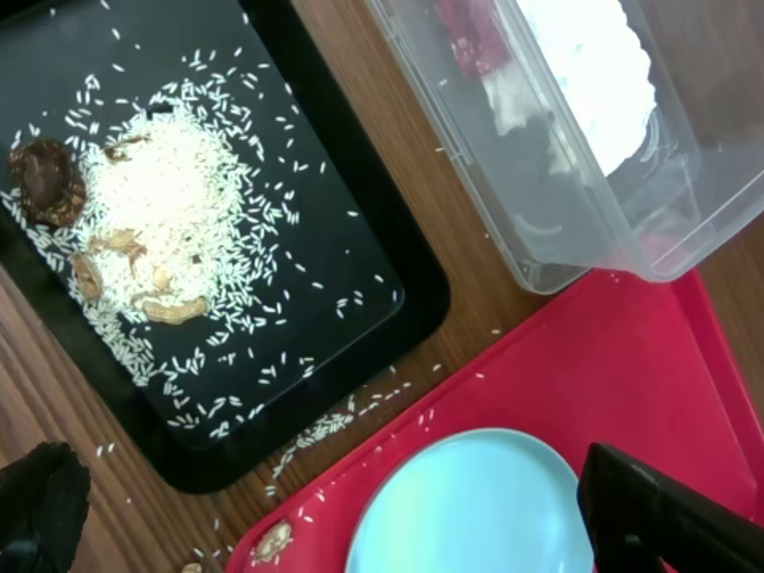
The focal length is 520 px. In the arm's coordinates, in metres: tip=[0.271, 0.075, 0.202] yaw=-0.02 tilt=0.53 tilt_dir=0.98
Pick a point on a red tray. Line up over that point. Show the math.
Red tray: pixel (613, 373)
Going straight down, the gripper lands at: (219, 339)
Offset right in the image ~ 0.291 m
Offset up in the image ~ -0.032 m
Image right, in the arm's axes = (cos(yaw), sin(yaw)) = (cos(-0.02), sin(-0.02)) = (1.000, -0.020)
Image up, in the arm's axes = (-sin(yaw), cos(yaw)) = (0.020, 1.000)
Move = offset right * image right + offset up * image up = 0.291 * (1.000, -0.020) + (-0.032) * (0.020, 1.000) = (0.290, -0.038) m
New position = tip + move = (0.271, 0.075) + (0.290, -0.038) = (0.561, 0.037) m
Length of the move = sqrt(0.290**2 + (-0.038)**2) = 0.292 m
Lined up already (within 0.02 m)? 0.292 >= 0.02, so no
